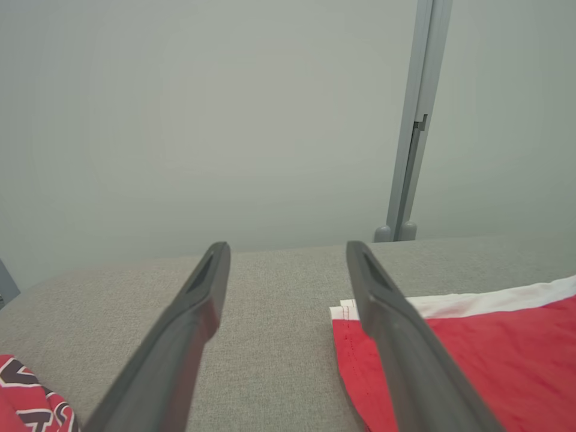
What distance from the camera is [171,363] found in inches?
2.47

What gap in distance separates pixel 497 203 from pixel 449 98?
0.32 m

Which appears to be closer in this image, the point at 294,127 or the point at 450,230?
the point at 294,127

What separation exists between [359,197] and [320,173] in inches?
4.59

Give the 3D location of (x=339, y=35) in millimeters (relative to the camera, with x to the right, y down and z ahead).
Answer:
(97, -335, 553)

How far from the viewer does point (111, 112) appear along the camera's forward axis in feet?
1.90

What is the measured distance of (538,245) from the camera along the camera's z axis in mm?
415

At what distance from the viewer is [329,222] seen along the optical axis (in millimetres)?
726

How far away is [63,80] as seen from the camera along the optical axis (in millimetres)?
547

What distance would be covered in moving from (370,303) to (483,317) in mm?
250

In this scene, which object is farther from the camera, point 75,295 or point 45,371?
point 75,295

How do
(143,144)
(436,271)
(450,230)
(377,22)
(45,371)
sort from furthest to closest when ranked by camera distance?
(450,230), (143,144), (377,22), (436,271), (45,371)

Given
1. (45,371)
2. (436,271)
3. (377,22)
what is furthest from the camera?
(377,22)

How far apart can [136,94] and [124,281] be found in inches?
14.70

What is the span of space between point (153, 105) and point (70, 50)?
159 mm

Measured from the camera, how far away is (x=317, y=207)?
705 mm

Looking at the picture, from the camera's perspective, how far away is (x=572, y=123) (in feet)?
2.16

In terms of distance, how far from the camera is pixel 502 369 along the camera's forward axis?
19.8 cm

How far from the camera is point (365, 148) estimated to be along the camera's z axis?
652 mm

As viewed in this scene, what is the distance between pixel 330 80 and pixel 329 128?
92mm

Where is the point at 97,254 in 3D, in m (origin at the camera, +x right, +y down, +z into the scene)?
(-0.458, 0.092, 0.710)

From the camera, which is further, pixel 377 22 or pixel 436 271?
pixel 377 22

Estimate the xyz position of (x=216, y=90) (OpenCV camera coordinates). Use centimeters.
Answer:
(-13.7, -24.2, 57.9)
